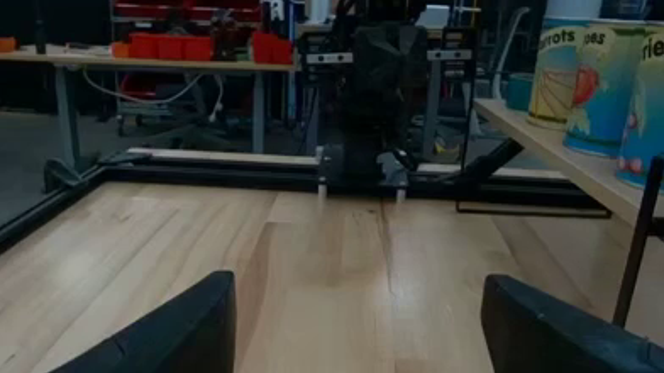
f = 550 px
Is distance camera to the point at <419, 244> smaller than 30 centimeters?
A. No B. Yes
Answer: A. No
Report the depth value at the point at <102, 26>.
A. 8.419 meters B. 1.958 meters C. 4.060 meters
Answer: C. 4.060 meters
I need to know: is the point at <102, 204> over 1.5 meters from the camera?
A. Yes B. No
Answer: B. No
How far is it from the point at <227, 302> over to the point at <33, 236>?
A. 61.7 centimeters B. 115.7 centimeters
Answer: A. 61.7 centimeters
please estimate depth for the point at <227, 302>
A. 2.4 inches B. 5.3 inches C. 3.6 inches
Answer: C. 3.6 inches
